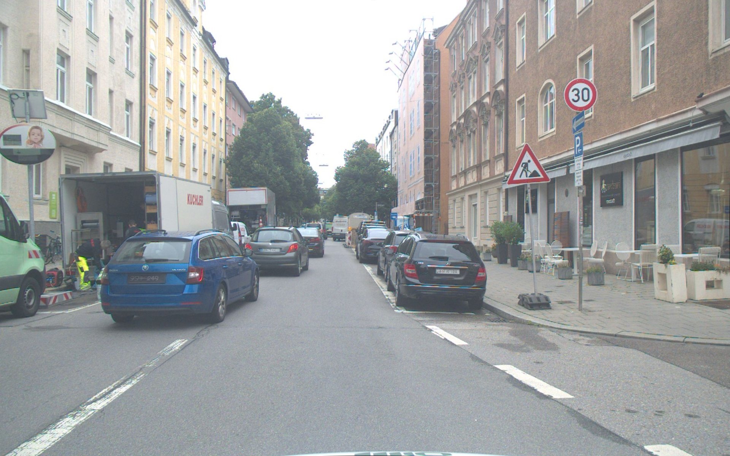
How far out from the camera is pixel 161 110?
39365 millimetres

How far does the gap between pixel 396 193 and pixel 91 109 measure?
5032 cm

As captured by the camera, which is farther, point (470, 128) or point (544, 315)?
point (470, 128)

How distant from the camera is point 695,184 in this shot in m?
14.4

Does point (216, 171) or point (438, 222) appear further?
point (216, 171)

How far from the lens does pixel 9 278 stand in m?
10.2

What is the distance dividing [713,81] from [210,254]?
10357 millimetres

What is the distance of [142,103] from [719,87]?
30984 mm

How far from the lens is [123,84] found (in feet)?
107

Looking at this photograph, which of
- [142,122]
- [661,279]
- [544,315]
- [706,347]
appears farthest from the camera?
[142,122]

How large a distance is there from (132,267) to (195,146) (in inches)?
1676

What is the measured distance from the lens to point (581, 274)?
17.8m

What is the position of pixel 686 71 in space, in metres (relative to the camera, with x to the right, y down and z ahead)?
(7.29, -3.36, 14.18)

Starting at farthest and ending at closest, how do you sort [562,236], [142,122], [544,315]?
1. [142,122]
2. [562,236]
3. [544,315]

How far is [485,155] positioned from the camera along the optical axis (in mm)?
33625

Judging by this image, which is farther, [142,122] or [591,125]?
[142,122]

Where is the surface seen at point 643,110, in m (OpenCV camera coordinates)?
(7.19, -2.87, 16.19)

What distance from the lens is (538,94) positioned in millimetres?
24587

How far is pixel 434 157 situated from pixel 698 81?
33.4 meters

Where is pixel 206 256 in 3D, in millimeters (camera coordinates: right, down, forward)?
(-2643, 497, 9849)

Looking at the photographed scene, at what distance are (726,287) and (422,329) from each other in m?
6.46

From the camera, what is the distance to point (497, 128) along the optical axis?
1218 inches

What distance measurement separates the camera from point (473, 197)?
1463 inches
